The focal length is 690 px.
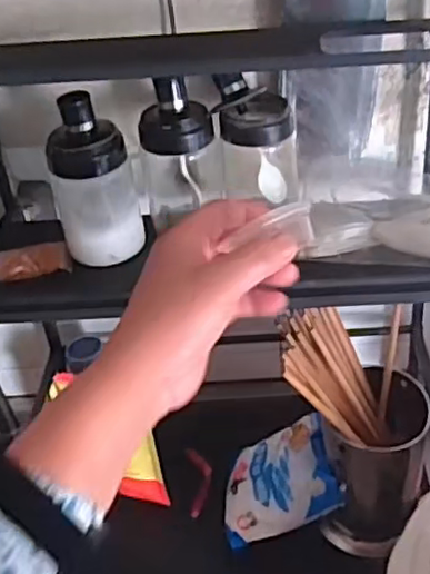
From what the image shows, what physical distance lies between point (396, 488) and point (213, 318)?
37.7 centimetres

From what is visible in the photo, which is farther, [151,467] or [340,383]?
[151,467]

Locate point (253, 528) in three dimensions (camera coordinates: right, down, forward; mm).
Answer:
(40, 238, 710)

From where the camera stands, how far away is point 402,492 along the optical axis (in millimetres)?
675

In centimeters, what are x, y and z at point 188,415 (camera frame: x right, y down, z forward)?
(-3.2, 15.8, 88.5)

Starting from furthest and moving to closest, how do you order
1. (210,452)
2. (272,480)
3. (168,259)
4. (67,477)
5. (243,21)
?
(210,452)
(272,480)
(243,21)
(168,259)
(67,477)

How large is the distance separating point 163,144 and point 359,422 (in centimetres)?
30.6

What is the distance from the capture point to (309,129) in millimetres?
589

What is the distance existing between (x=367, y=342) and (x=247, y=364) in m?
0.17

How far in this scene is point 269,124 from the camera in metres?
0.54

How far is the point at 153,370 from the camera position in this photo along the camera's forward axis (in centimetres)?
37.7

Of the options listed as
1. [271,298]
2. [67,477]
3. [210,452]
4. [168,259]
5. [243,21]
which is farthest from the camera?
[210,452]

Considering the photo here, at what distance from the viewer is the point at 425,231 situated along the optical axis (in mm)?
550

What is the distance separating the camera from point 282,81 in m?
0.57

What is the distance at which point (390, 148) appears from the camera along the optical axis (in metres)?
0.62

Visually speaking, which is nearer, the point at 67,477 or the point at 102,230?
the point at 67,477

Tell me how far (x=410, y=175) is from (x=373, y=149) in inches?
1.83

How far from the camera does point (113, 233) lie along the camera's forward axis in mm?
566

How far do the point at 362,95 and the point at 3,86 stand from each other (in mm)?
307

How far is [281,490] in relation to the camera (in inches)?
27.28

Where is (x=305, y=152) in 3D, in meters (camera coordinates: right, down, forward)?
(0.083, -0.123, 0.621)

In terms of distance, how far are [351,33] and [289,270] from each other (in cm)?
20.8

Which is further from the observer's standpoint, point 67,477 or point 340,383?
point 340,383
